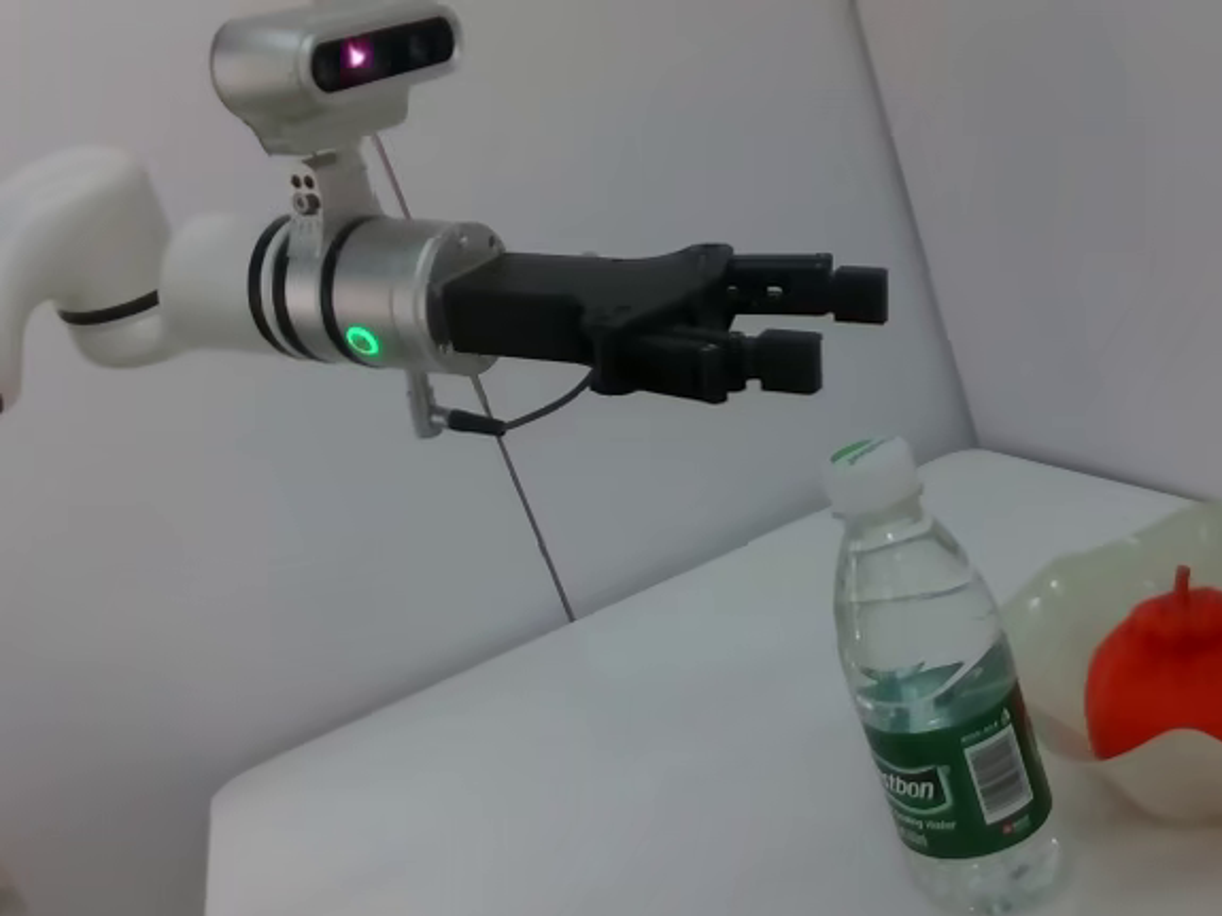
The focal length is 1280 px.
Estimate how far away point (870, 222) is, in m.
0.95
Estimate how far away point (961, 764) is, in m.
0.45
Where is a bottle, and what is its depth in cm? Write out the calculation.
Pixel: (946, 723)
Opposite edges: (858, 442), (1005, 910)
Size in the image = sqrt((1005 - 858)**2 + (910 - 442)**2) = 491 px
Physical size ~ 18.0 cm
Depth = focal length * physical size / size in the image = 1280 * 18.0 / 491 = 46.9 cm
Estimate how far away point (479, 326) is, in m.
0.44
